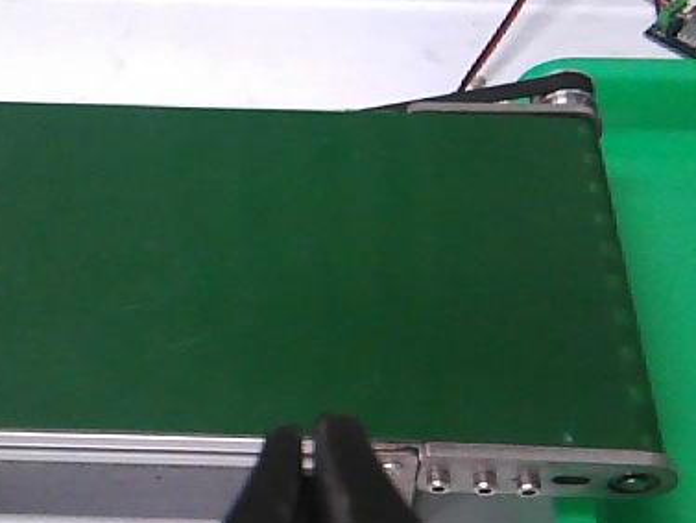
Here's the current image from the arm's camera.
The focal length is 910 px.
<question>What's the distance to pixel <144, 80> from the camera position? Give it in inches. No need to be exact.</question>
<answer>19 inches</answer>
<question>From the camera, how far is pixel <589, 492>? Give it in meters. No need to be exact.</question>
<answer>0.30 meters</answer>
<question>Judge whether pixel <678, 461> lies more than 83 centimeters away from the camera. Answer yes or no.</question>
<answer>No</answer>
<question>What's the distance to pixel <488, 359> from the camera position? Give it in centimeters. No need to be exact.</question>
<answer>31 centimeters</answer>
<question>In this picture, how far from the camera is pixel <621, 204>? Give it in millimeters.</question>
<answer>436 millimeters</answer>
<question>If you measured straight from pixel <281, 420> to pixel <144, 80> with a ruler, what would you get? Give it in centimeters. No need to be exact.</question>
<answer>25 centimeters</answer>
